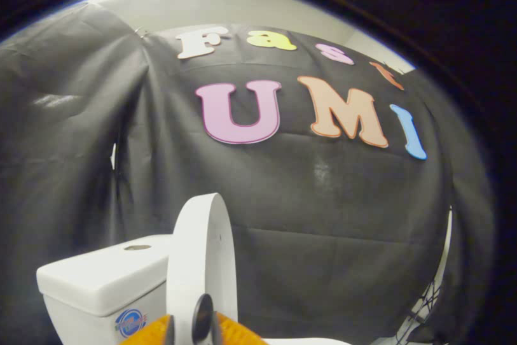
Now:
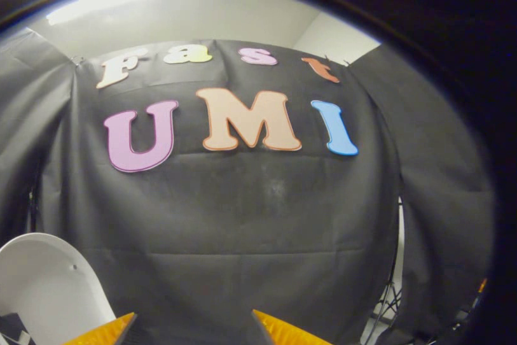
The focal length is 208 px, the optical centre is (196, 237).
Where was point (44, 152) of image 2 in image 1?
[127, 115]
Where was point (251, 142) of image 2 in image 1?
[351, 134]
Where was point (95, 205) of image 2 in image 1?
[191, 174]
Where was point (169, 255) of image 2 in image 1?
[272, 232]
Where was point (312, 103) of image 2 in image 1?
[391, 106]
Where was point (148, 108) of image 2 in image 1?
[248, 84]
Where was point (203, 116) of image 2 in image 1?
[307, 102]
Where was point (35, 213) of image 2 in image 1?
[120, 178]
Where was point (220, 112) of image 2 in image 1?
[323, 100]
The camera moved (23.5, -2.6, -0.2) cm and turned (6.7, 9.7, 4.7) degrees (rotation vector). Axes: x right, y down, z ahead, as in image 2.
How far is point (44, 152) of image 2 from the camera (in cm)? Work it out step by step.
Match in image 1: (127, 115)
Lens distortion: too large to triangulate
Estimated depth ~ 64.3 cm
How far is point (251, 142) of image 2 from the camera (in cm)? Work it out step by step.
Match in image 1: (351, 134)
Lens distortion: too large to triangulate
Estimated depth ~ 65.0 cm
